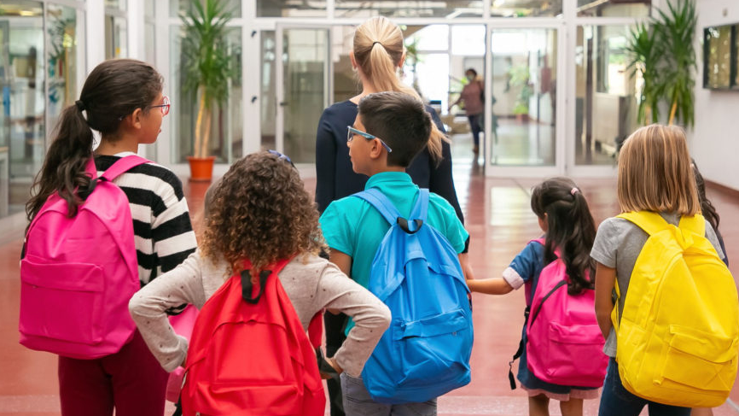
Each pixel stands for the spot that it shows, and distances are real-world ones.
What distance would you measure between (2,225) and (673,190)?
742cm

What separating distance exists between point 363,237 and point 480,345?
281 centimetres

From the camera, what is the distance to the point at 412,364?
2106 millimetres

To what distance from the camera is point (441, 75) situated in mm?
19600

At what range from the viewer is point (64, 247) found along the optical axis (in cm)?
207

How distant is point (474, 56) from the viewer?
84.9 ft

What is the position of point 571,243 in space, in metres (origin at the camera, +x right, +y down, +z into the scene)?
(0.59, 0.10, 2.93)

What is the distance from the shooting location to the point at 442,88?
2000 centimetres

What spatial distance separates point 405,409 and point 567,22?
12.8m

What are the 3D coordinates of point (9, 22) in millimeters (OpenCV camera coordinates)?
(-3148, -1621, 8708)

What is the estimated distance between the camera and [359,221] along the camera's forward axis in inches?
89.7

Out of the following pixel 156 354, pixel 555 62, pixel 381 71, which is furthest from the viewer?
pixel 555 62

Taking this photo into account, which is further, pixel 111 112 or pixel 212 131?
pixel 212 131

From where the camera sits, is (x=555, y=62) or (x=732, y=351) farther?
(x=555, y=62)

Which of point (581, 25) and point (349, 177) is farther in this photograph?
point (581, 25)

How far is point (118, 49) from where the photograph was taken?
491 inches

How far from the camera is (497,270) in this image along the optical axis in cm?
694

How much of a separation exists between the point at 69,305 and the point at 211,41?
1217cm

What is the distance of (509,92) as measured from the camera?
47.7 ft

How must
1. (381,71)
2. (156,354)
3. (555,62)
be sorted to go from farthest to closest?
(555,62) > (381,71) > (156,354)

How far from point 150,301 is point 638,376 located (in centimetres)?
112

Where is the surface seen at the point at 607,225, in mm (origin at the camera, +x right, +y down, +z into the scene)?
(574, 41, 2414)

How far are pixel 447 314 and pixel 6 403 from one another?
8.26ft
